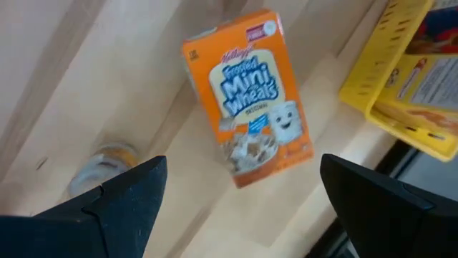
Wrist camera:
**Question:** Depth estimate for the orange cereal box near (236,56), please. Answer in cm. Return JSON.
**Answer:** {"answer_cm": 16.5}

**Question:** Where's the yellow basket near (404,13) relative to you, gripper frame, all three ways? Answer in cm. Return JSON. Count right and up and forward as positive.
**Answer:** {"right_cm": 13.6, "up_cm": 7.6, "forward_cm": 11.6}

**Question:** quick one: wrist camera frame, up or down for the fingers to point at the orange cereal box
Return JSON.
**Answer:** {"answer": "up"}

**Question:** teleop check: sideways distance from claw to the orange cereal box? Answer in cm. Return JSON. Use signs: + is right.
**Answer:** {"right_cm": -0.4}

